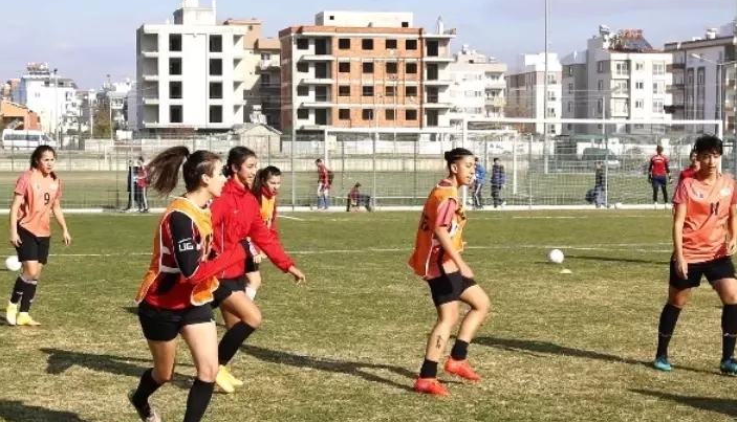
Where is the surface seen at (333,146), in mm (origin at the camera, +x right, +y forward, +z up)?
(-1385, 50020, 2620)

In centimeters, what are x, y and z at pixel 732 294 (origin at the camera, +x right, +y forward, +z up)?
(311, 1033, -71)

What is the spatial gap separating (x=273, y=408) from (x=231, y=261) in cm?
140

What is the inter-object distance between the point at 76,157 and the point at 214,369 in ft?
160

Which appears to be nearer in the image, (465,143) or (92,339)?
(92,339)

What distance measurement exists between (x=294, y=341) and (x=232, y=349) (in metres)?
2.97

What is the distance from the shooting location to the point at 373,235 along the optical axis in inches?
1084

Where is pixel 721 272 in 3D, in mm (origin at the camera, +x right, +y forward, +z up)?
(3048, 10454, -531)

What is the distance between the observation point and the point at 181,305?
7430 millimetres

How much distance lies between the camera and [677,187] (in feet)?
35.2

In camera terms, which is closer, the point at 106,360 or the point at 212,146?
the point at 106,360

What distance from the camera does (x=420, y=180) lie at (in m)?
45.9

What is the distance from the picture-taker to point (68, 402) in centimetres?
947

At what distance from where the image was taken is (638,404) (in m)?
9.18

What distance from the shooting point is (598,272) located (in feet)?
62.4

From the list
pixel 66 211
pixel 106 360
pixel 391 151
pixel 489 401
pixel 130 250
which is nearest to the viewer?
pixel 489 401

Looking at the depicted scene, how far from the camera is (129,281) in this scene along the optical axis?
1767cm

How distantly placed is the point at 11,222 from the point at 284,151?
49.2 metres

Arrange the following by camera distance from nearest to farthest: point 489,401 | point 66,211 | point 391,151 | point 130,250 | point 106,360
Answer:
point 489,401
point 106,360
point 130,250
point 66,211
point 391,151

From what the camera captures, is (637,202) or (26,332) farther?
(637,202)

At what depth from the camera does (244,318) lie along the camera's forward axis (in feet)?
29.2

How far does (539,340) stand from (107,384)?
4.40m

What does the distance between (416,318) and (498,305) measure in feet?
5.31
